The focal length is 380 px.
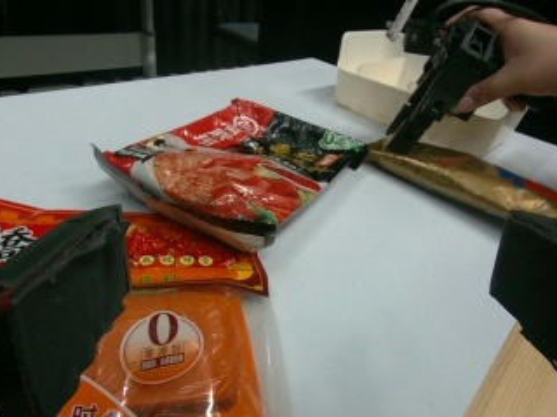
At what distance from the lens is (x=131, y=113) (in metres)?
0.416

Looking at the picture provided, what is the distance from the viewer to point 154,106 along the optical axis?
0.440 meters

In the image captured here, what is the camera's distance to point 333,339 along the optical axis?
20.7cm

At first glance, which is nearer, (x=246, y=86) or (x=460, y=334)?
(x=460, y=334)

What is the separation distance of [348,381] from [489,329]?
0.341 feet

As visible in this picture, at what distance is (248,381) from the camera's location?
17.0cm

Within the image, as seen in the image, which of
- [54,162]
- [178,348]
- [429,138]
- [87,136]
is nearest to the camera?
[178,348]

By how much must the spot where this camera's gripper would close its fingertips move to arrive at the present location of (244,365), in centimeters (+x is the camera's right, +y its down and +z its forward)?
(-2.5, 6.6, 6.3)

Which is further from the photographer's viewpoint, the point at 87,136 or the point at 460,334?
the point at 87,136

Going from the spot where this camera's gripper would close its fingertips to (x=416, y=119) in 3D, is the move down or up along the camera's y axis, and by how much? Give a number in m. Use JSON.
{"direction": "up", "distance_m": 0.092}

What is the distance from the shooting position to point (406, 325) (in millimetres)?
223

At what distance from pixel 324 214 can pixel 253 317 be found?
122mm

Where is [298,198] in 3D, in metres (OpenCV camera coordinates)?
(0.014, -0.007, 0.267)

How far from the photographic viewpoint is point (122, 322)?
17.3cm

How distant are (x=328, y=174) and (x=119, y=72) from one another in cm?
189.6

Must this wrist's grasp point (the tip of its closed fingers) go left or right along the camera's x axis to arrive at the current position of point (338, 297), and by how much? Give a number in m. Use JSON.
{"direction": "right", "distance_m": 0.028}

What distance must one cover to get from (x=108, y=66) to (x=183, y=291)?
6.016ft

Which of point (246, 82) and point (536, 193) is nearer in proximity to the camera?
point (536, 193)

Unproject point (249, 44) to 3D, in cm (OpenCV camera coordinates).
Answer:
(-13.0, -74.0, 169.6)

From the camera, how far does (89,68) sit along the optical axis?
5.494 ft

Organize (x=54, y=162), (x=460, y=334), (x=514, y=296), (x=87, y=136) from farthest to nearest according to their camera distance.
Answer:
(x=87, y=136), (x=54, y=162), (x=460, y=334), (x=514, y=296)

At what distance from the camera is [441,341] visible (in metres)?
0.217

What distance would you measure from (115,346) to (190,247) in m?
0.087

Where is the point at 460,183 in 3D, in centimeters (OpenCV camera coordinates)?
(16.2, -2.2, 33.7)

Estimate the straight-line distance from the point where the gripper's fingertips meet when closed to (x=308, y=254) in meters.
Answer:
0.152

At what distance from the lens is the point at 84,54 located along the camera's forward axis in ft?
5.328

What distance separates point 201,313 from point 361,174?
0.780ft
